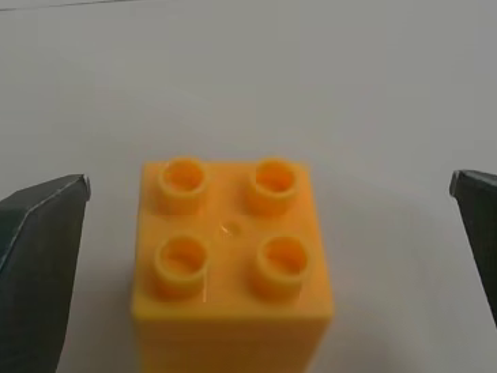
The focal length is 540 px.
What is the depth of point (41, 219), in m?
0.079
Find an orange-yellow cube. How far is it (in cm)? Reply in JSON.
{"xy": [232, 306], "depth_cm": 8.1}
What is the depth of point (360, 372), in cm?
10.1
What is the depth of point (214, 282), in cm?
8.3
